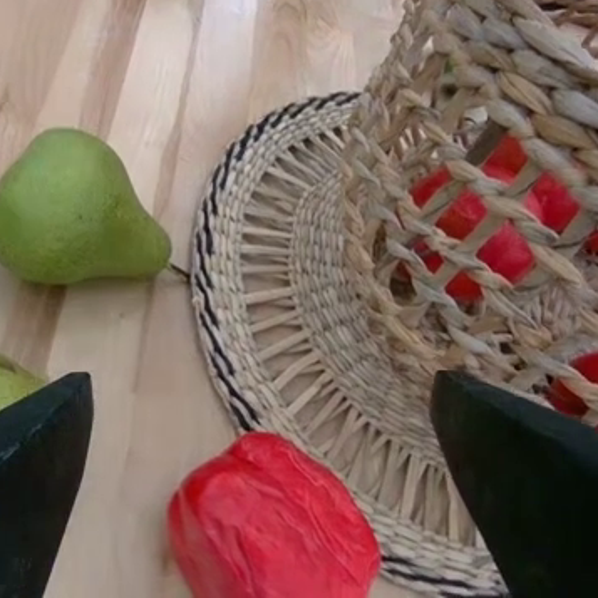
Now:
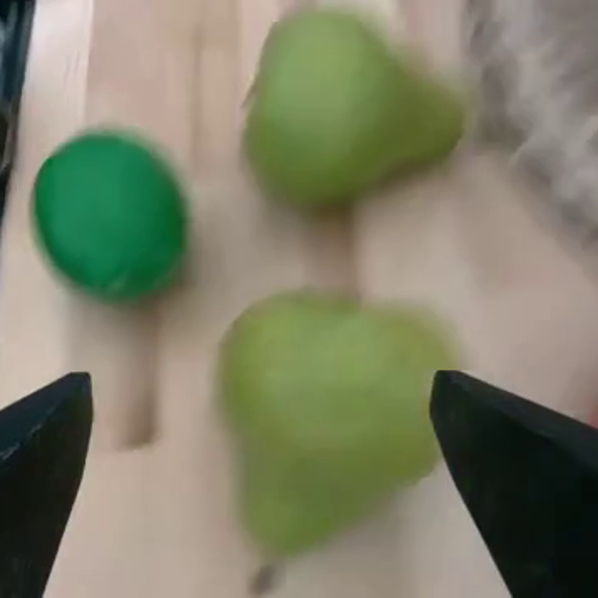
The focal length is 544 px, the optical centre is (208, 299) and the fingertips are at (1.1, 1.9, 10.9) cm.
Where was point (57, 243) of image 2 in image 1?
out of view
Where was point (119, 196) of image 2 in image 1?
out of view
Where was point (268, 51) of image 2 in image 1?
[32, 143]
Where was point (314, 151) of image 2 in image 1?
[35, 237]
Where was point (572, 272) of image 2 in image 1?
[204, 399]
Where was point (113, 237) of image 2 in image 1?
out of view
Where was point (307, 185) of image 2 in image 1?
[22, 261]
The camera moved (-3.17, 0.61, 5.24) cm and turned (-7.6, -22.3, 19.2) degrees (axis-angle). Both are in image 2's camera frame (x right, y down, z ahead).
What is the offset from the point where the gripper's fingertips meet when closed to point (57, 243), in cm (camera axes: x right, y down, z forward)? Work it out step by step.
Match in image 1: out of view, so can't triangulate
Estimated depth ≈ 21.1 cm
Right of the camera = (x − centre x) × depth / focal length = (57 − 208) × 21.1 / 544 = -5.9 cm
Down from the camera = (y − centre y) × depth / focal length = (243 − 299) × 21.1 / 544 = -2.2 cm
From the fingertips = (right, down, depth) − fingertips = (-5.9, -2.2, 21.1) − (1.1, 1.9, 10.9) = (-7.0, -4.1, 10.2) cm
If I closed now, would that point be between the fingertips? no
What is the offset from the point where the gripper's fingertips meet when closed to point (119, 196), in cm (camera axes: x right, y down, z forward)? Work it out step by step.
Match in image 1: out of view, so can't triangulate
Estimated depth ≈ 21.0 cm
Right of the camera = (x − centre x) × depth / focal length = (119 − 208) × 21.0 / 544 = -3.4 cm
Down from the camera = (y − centre y) × depth / focal length = (196 − 299) × 21.0 / 544 = -4.0 cm
From the fingertips = (right, down, depth) − fingertips = (-3.4, -4.0, 21.0) − (1.1, 1.9, 10.9) = (-4.5, -5.9, 10.1) cm
If I closed now, would that point be between the fingertips? no
